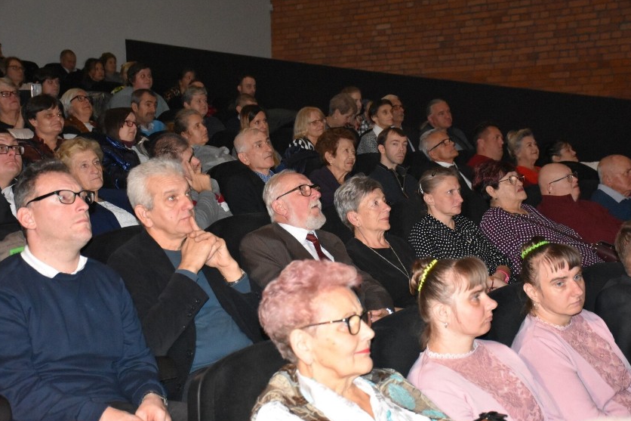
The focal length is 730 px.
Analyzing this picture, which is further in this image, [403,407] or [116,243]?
[116,243]

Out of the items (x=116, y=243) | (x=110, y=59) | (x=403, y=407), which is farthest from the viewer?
(x=110, y=59)

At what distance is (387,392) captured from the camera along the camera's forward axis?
6.33 feet

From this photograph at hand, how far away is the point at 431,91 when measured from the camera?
8222 millimetres

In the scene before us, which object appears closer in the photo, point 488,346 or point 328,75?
point 488,346

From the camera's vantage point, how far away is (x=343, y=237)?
380cm

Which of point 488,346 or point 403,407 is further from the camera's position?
point 488,346

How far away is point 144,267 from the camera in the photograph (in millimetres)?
2546

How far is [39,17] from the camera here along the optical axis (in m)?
8.31

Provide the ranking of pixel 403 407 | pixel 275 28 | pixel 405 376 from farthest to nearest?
1. pixel 275 28
2. pixel 405 376
3. pixel 403 407

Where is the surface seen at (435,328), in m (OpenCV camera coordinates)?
(0.38, 0.38, 2.35)

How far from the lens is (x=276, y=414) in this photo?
1639mm

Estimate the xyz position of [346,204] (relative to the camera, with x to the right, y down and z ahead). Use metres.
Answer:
(0.16, -0.03, 3.64)

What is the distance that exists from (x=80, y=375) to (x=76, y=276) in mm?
288

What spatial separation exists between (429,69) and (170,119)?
159 inches

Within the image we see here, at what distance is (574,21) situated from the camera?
8453 millimetres

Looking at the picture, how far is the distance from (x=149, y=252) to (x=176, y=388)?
0.50 m

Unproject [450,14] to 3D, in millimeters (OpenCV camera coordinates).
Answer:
(1710, -2467, 9231)

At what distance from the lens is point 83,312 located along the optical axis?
2.12m

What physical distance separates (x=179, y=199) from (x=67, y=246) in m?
0.65

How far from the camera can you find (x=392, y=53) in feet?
31.9

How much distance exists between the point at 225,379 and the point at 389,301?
151 centimetres

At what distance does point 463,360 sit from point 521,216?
2.08 metres
